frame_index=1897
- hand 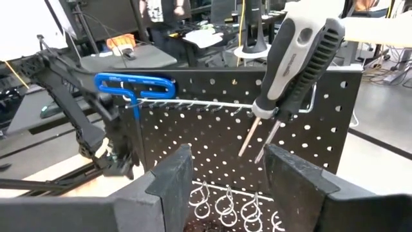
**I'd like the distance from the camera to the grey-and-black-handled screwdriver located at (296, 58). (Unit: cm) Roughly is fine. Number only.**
16

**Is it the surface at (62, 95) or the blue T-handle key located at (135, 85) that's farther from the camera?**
surface at (62, 95)

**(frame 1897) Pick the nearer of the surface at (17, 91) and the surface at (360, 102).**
surface at (360, 102)

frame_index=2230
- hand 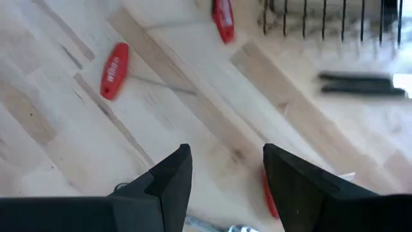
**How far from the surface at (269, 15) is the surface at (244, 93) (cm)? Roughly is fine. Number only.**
12

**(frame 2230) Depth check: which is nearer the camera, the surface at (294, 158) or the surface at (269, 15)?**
surface at (294, 158)

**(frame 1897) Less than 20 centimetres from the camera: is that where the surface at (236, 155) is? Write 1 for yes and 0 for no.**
0

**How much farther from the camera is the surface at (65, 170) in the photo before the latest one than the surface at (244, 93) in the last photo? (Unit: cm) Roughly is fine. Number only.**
48

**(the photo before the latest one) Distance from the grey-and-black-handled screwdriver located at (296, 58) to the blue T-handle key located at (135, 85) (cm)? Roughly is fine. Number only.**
19

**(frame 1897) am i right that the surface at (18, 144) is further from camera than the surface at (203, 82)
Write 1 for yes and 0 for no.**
1

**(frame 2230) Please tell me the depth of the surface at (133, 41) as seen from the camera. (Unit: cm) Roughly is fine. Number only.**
29

